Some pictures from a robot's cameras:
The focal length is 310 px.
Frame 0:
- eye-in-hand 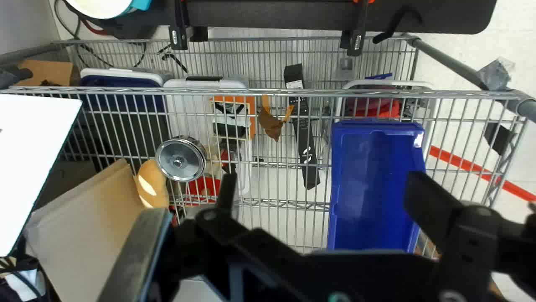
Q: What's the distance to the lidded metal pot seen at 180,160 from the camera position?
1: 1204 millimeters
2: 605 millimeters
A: 2
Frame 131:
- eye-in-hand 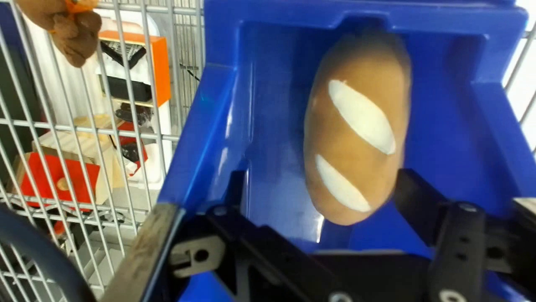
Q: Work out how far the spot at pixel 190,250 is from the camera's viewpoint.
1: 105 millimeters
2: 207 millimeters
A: 1
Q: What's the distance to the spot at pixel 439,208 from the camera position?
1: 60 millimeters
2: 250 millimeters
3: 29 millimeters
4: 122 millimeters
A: 4
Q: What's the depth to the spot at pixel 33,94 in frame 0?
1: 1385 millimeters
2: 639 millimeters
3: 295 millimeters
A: 2
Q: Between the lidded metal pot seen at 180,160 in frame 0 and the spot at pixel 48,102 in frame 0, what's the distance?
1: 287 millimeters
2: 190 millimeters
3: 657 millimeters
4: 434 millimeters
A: 1
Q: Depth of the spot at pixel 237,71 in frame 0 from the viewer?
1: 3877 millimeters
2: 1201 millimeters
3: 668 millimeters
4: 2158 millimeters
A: 2
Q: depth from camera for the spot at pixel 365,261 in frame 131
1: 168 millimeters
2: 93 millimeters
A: 2
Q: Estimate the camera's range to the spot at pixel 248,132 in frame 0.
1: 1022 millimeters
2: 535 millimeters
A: 1
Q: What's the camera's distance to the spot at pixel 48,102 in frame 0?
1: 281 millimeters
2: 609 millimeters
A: 2
